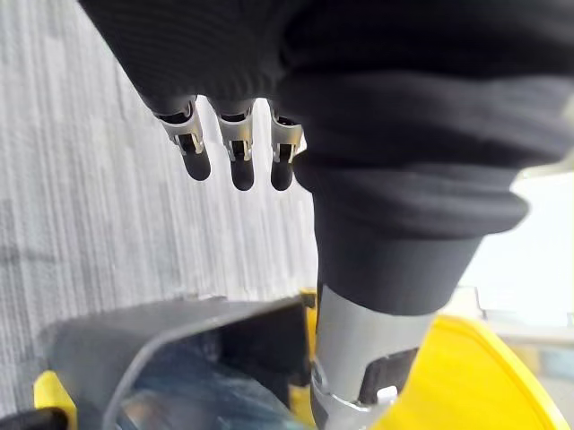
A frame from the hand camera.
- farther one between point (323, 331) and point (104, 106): Point (104, 106)
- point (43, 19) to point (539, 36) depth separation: 18.4 in
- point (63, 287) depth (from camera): 19.4 in
